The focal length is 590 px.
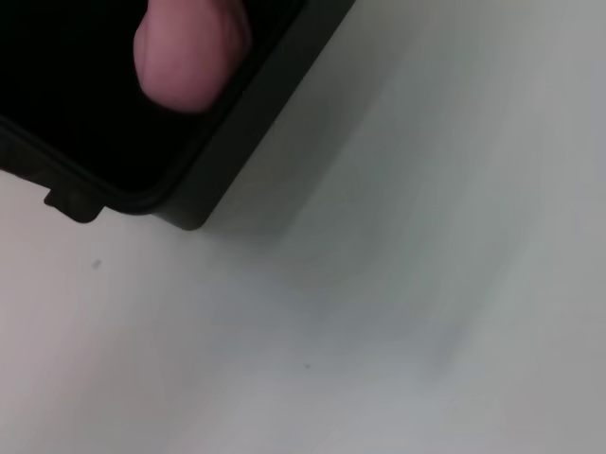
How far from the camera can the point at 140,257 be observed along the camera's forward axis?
306mm

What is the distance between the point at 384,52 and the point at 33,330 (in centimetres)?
23.3

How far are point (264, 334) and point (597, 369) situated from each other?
178mm

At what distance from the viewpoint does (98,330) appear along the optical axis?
0.30 meters

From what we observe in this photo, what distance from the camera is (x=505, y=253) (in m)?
0.31

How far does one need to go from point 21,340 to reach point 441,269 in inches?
8.67

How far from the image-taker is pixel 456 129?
1.031 ft

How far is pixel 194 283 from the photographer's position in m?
0.31

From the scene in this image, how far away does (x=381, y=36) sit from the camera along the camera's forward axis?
31.4 cm

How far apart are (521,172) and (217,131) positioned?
178 mm

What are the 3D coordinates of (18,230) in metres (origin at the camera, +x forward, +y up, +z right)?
(0.306, -0.005, -0.139)

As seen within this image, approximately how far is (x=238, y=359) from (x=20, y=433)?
11.6cm

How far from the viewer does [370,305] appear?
12.17 inches

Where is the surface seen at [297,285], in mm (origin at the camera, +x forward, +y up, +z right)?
(308, -33, 5)

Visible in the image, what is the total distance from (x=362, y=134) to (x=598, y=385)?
183mm

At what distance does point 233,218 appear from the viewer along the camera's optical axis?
308 millimetres

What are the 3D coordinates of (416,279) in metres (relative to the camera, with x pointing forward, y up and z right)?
(0.311, -0.031, 0.068)

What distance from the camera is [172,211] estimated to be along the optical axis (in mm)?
242
